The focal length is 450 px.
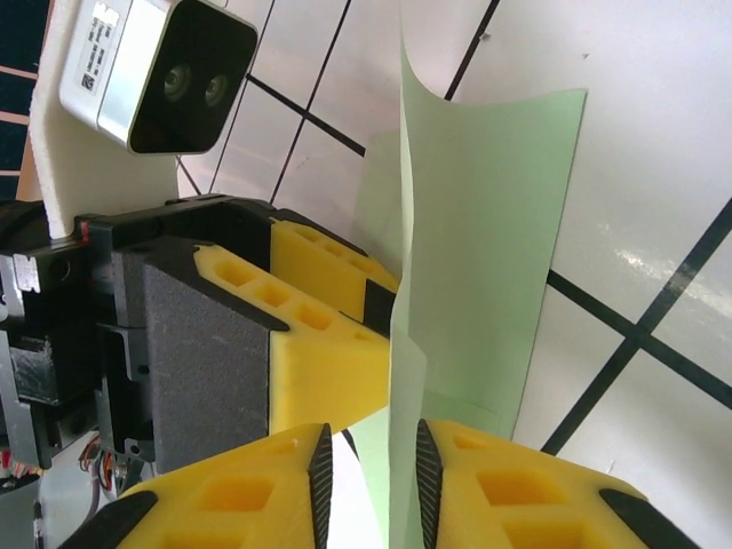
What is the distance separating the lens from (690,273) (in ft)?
0.335

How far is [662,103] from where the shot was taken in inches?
4.35

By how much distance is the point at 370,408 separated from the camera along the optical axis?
121mm

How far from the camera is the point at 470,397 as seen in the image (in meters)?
0.143

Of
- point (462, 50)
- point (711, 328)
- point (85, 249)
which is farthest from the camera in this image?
point (462, 50)

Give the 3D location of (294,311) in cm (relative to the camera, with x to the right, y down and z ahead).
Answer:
(-1.8, 0.8, 11.5)

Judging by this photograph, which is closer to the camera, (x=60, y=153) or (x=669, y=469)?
(x=669, y=469)

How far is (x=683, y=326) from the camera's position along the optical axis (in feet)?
0.334

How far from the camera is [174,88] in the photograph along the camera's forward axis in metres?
0.119

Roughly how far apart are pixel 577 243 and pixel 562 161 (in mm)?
25

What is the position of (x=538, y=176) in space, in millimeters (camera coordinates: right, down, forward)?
(52, -31, 134)

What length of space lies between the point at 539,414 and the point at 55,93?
15.5cm

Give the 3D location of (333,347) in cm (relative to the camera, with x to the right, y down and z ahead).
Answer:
(-0.8, 1.6, 10.8)

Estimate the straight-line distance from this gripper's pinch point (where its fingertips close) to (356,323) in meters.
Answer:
0.037

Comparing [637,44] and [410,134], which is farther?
[410,134]

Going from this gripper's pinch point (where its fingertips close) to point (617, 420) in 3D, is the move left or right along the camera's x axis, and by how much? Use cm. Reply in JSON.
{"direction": "right", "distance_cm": 6.0}

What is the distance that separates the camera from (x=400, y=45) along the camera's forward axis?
18.8 cm

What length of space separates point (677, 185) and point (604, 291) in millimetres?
30

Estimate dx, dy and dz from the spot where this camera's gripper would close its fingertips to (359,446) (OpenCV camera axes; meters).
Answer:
(-0.004, 0.032, 0.087)

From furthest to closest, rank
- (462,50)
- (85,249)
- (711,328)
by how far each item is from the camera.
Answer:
1. (462,50)
2. (85,249)
3. (711,328)

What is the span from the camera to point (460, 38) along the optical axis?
16.5cm

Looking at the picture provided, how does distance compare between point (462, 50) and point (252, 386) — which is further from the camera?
point (462, 50)

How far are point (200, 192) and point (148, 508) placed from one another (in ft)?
1.101

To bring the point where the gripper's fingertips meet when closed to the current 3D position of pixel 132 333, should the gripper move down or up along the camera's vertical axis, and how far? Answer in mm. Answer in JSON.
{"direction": "up", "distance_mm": 21}

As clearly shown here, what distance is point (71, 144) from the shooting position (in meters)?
0.123

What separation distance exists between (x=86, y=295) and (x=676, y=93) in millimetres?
160

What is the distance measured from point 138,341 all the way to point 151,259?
2.3cm
